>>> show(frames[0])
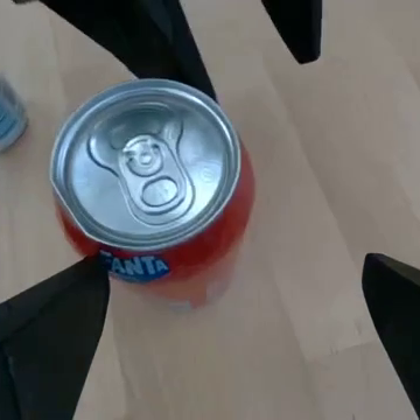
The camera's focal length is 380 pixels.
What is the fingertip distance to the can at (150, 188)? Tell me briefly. 3.6cm from the fingertips.
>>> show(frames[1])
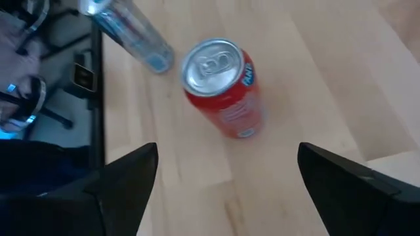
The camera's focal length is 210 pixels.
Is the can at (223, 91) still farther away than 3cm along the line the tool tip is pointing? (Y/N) Y
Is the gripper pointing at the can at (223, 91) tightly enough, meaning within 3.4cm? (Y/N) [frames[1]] Y
